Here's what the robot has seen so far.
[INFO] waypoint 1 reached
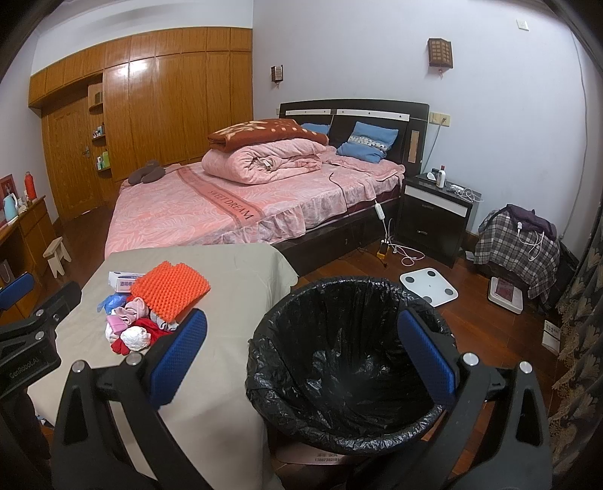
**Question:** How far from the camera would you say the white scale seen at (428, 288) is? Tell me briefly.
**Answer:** About 114.4 centimetres.

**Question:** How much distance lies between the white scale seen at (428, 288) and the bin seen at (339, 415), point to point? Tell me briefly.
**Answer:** Straight line: 102.3 centimetres.

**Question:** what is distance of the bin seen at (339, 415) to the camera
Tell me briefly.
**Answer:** The camera is 34.6 centimetres from the bin seen at (339, 415).

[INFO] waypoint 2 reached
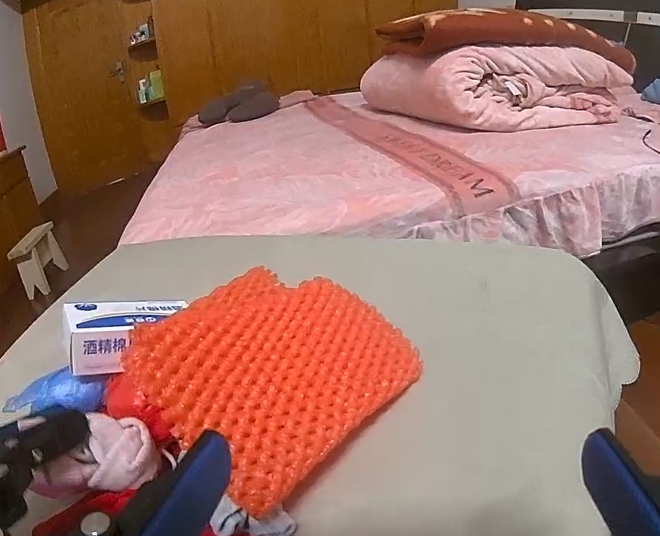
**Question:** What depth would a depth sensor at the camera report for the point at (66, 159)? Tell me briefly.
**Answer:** It's 325.5 centimetres away.

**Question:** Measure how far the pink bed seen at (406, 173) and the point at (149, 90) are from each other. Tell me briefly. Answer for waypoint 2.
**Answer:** Just about 286.0 centimetres.

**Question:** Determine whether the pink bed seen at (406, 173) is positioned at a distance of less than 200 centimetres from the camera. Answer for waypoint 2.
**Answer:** yes

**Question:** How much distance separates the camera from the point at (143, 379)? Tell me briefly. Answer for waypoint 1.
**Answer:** That's 6.1 centimetres.

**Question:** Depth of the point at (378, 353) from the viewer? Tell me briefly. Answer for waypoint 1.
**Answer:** Roughly 46.0 centimetres.

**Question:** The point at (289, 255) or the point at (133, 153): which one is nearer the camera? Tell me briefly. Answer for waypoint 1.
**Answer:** The point at (289, 255), it seems.

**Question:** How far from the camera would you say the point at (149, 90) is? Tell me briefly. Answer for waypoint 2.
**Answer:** Around 289.0 centimetres.

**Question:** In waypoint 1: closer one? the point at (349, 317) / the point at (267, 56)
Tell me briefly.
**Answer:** The point at (349, 317) is the nearer one.

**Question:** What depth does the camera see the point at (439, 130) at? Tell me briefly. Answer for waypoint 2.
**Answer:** Close to 104.1 centimetres.

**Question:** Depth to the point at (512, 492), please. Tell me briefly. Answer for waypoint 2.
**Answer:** That's 17.6 centimetres.

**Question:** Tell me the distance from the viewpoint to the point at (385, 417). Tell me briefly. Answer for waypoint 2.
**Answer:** 23.6 centimetres or so.

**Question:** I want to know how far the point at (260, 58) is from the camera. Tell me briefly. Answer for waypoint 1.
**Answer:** Roughly 257.7 centimetres from the viewpoint.

